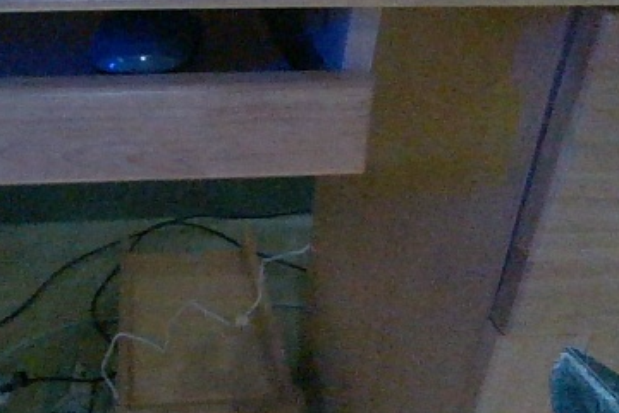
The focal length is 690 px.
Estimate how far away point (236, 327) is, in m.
1.322
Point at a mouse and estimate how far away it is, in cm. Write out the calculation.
Pixel: (138, 55)
Opposite edges: (91, 42), (198, 42)
Span in pixels = 198 - 91 = 107 px
Actual span ≈ 5.1 cm
Depth = focal length * actual span / span in pixels = 690 * 5.1 / 107 = 32.9 cm
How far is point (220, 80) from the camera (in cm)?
31.6
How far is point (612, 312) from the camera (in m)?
0.420
